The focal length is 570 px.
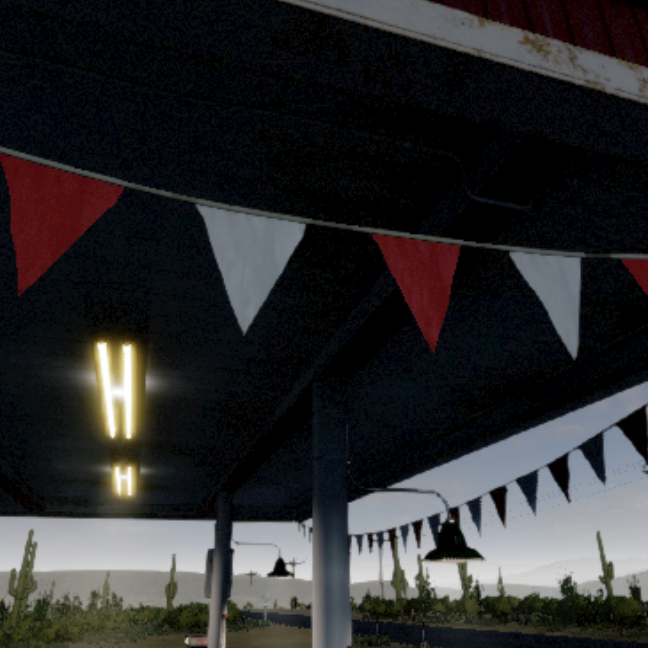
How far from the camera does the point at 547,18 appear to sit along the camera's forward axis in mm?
2055

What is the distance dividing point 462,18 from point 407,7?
201 millimetres

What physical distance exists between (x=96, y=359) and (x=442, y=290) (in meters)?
3.99

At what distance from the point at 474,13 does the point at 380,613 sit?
2472 inches

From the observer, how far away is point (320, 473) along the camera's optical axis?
4.50 meters

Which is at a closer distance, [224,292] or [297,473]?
[224,292]

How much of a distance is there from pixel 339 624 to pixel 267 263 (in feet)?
11.1

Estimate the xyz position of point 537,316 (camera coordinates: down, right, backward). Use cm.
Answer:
(-5, 159, -423)

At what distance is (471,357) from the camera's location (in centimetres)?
497

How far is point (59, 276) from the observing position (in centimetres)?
362

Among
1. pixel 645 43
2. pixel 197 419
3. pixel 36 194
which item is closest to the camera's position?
pixel 36 194

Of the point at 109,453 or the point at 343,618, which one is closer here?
the point at 343,618

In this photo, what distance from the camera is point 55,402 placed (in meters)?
6.01

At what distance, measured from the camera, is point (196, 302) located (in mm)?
3974

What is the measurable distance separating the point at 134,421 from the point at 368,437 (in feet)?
9.89

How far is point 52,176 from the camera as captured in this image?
1494 mm

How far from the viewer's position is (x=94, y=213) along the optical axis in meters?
1.49

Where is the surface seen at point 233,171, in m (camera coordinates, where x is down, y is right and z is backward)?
(-0.73, -0.43, -2.74)

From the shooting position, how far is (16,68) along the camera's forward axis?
219 centimetres

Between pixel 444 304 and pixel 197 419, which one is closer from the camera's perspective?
pixel 444 304

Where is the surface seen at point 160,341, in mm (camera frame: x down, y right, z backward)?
(144, -1315, -4588)

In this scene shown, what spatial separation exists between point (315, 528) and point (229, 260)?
3325mm

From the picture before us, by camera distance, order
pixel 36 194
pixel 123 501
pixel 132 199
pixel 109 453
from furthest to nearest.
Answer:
pixel 123 501, pixel 109 453, pixel 132 199, pixel 36 194
